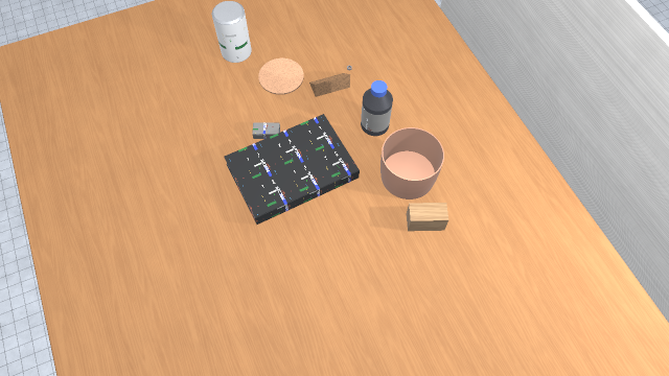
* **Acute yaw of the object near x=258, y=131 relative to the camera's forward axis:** 90 deg
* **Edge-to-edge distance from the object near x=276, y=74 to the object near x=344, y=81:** 1.4 cm
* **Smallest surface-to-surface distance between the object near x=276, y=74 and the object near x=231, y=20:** 4.1 cm
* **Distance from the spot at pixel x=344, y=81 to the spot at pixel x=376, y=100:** 14.6 cm
